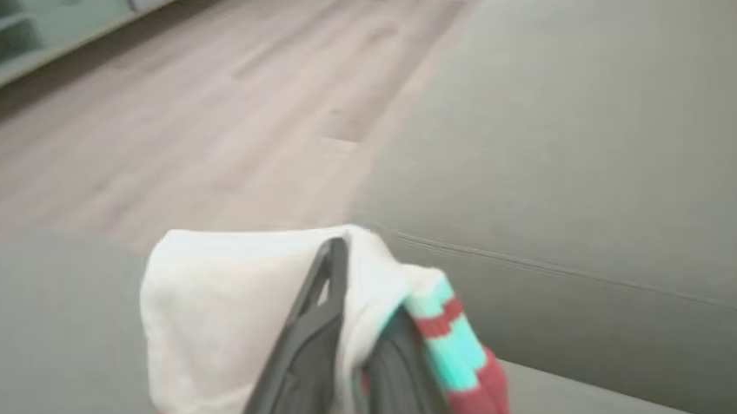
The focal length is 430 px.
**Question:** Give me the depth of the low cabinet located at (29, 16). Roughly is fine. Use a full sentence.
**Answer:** Seen from the camera, the low cabinet located at (29, 16) lies at a depth of 1.6 metres.

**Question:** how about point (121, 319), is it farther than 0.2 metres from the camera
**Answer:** Yes.

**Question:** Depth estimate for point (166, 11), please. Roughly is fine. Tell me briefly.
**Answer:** Point (166, 11) lies at roughly 2.6 metres from the camera.

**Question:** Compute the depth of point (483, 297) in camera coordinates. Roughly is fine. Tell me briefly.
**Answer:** The camera is separated from point (483, 297) by 0.4 metres.

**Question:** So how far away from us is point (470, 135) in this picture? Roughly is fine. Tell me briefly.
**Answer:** From the lens, point (470, 135) is about 0.5 metres away.

